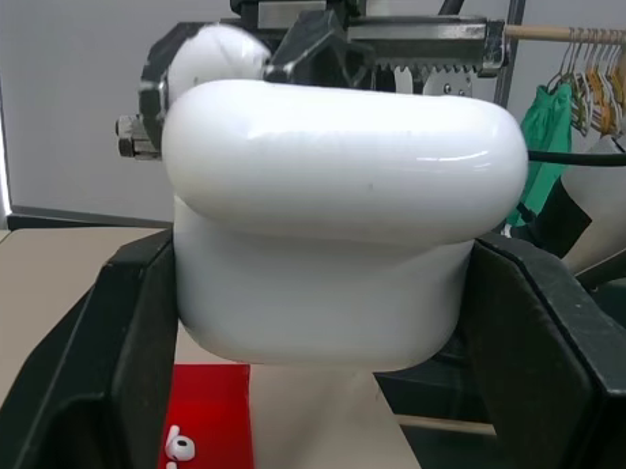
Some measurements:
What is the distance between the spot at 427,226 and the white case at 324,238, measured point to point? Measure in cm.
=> 1.5 centimetres.
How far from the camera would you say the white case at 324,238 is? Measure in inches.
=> 3.1 inches.
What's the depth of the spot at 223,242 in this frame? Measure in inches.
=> 3.4 inches.
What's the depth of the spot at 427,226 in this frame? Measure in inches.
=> 2.9 inches.
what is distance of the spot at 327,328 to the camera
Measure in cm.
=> 9.1 centimetres.
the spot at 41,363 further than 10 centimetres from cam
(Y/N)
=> N.
